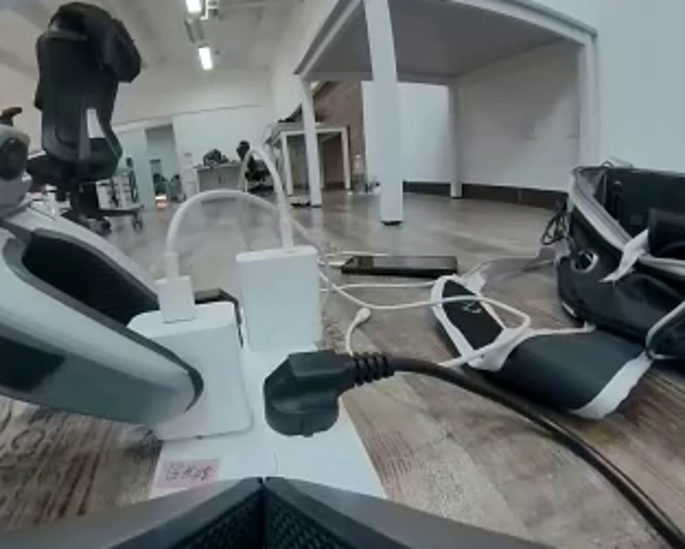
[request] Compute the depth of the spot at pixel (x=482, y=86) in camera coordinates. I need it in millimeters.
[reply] 1769 mm
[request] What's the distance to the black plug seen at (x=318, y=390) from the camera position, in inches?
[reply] 5.3 in
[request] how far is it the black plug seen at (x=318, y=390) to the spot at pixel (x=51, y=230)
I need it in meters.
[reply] 0.139 m
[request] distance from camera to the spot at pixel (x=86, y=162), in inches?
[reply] 49.7 in
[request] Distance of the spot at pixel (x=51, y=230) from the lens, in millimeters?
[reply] 109 mm
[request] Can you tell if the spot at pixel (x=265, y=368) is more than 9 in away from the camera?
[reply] no
